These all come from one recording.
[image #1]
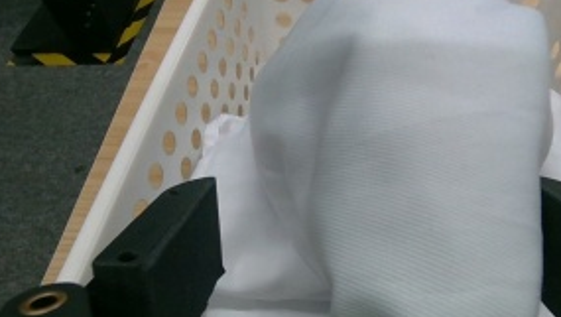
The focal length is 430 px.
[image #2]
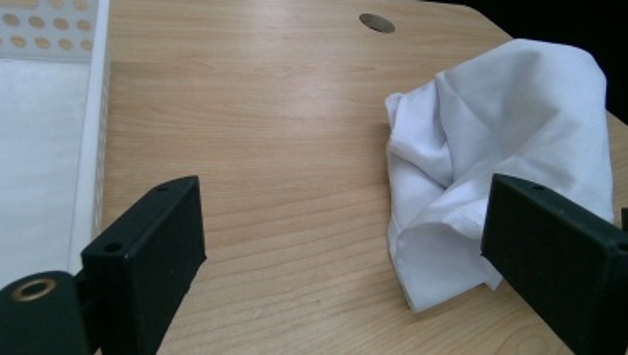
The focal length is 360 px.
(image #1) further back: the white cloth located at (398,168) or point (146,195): point (146,195)
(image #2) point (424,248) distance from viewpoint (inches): 7.3
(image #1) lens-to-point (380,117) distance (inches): 3.3
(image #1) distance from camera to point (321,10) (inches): 4.6
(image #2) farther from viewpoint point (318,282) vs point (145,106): point (145,106)
